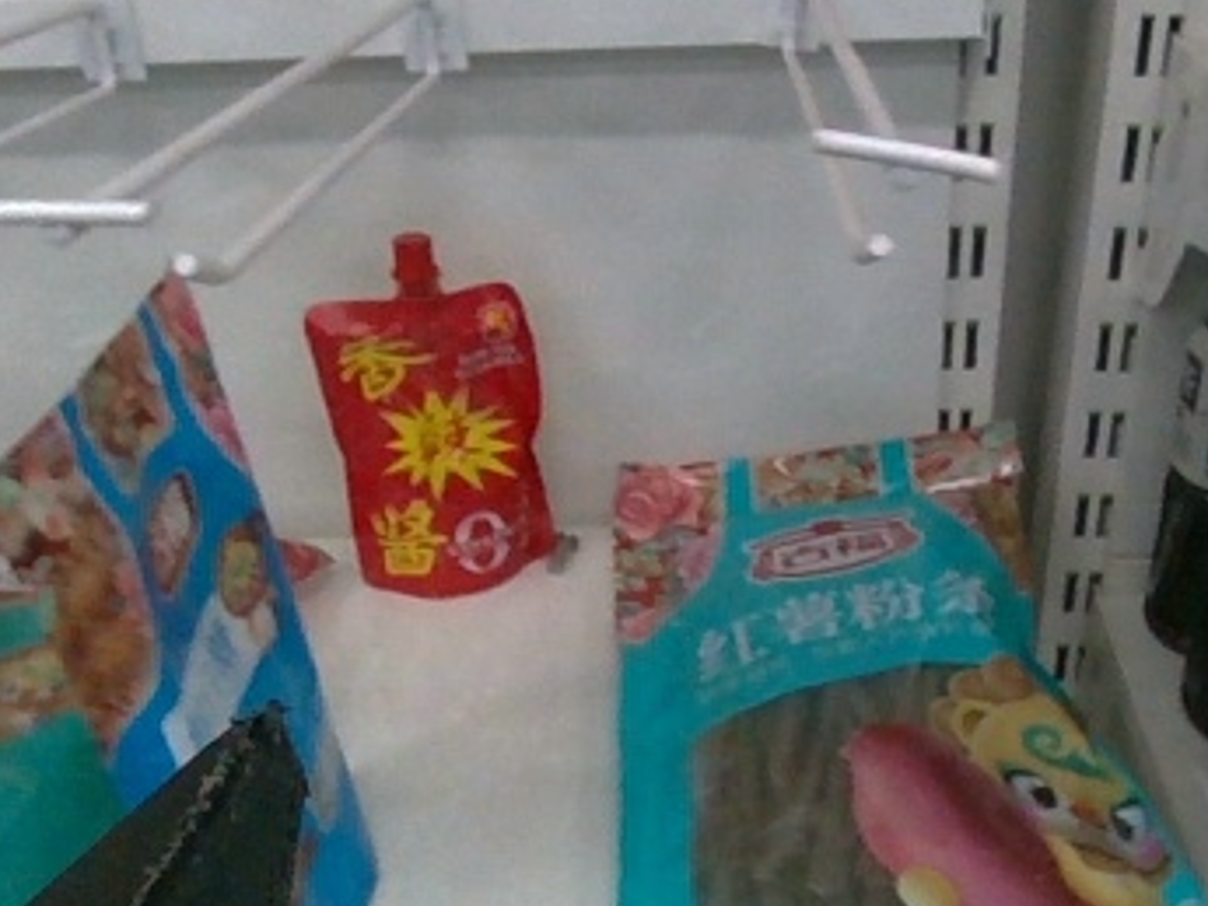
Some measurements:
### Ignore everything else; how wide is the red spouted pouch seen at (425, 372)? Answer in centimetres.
About 9.2 centimetres, judging by the image.

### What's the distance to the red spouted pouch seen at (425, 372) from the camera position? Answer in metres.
Its depth is about 0.627 metres.

